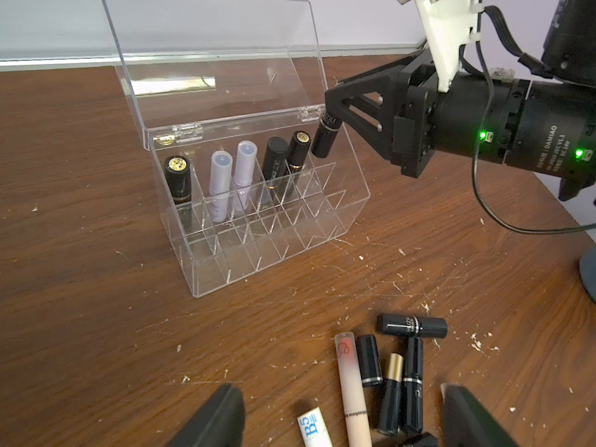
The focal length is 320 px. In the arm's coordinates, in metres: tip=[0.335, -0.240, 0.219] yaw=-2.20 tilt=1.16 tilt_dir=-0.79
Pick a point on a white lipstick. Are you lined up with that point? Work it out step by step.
White lipstick: at (317, 438)
Where the gripper would land if it went straight down: (248, 445)
Gap right in the picture: about 0.050 m
Gap up in the picture: about 0.004 m
Picture right, in the arm's axes = (cos(yaw), sin(yaw)) = (cos(-2.20), sin(-2.20)) = (-0.589, -0.808)
Picture up, in the arm's axes = (-sin(yaw), cos(yaw)) = (0.808, -0.589)
Move = gap right * picture right + gap up * picture up = 0.050 * (-0.589, -0.808) + 0.004 * (0.808, -0.589) = (-0.026, -0.043) m
Goal = tip + move = (0.335, -0.240) + (-0.026, -0.043) = (0.309, -0.283) m
Distance to move = sqrt((-0.026)^2 + (-0.043)^2) = 0.050 m
Lined up (within 0.02 m)? 0.050 >= 0.02, so no
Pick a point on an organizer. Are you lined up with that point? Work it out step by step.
Organizer: at (273, 258)
Where the gripper would land if it went straight down: (248, 445)
Gap right in the picture: about -0.001 m
Gap up in the picture: about 0.143 m
Picture right, in the arm's axes = (cos(yaw), sin(yaw)) = (cos(-2.20), sin(-2.20)) = (-0.589, -0.808)
Picture up, in the arm's axes = (-sin(yaw), cos(yaw)) = (0.808, -0.589)
Move = gap right * picture right + gap up * picture up = -0.001 * (-0.589, -0.808) + 0.143 * (0.808, -0.589) = (0.116, -0.083) m
Goal = tip + move = (0.335, -0.240) + (0.116, -0.083) = (0.451, -0.323) m
Distance to move = sqrt(0.116^2 + (-0.083)^2) = 0.143 m
Lined up (within 0.02 m)? 0.143 >= 0.02, so no
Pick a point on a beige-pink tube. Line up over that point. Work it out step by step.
Beige-pink tube: at (354, 419)
Where the gripper would land if it went straight down: (248, 445)
Gap right in the picture: about 0.081 m
Gap up in the picture: about 0.017 m
Picture right, in the arm's axes = (cos(yaw), sin(yaw)) = (cos(-2.20), sin(-2.20)) = (-0.589, -0.808)
Picture up, in the arm's axes = (-sin(yaw), cos(yaw)) = (0.808, -0.589)
Move = gap right * picture right + gap up * picture up = 0.081 * (-0.589, -0.808) + 0.017 * (0.808, -0.589) = (-0.034, -0.075) m
Goal = tip + move = (0.335, -0.240) + (-0.034, -0.075) = (0.301, -0.315) m
Distance to move = sqrt((-0.034)^2 + (-0.075)^2) = 0.082 m
Lined up before moving (within 0.02 m)? 0.082 >= 0.02, so no
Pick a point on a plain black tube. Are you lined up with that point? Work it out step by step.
Plain black tube: at (275, 165)
Where the gripper would land if it went straight down: (248, 445)
Gap right in the picture: about -0.018 m (measured parallel to the ground, though from here the point appears right of the landing spot)
Gap up in the picture: about 0.205 m
Picture right, in the arm's axes = (cos(yaw), sin(yaw)) = (cos(-2.20), sin(-2.20)) = (-0.589, -0.808)
Picture up, in the arm's axes = (-sin(yaw), cos(yaw)) = (0.808, -0.589)
Move = gap right * picture right + gap up * picture up = -0.018 * (-0.589, -0.808) + 0.205 * (0.808, -0.589) = (0.176, -0.106) m
Goal = tip + move = (0.335, -0.240) + (0.176, -0.106) = (0.511, -0.346) m
Distance to move = sqrt(0.176^2 + (-0.106)^2) = 0.205 m
Lined up (within 0.02 m)? 0.205 >= 0.02, so no
